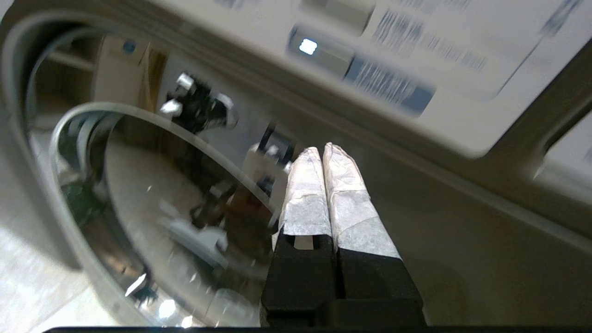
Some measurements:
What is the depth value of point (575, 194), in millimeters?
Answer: Close to 115 millimeters.
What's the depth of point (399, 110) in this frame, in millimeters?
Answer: About 126 millimeters from the camera.
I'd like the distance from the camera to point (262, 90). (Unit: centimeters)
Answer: 15.7 centimeters from the camera.
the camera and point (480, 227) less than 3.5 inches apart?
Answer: no
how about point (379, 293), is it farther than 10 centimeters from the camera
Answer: no
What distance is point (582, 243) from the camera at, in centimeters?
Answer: That's 12.5 centimeters.
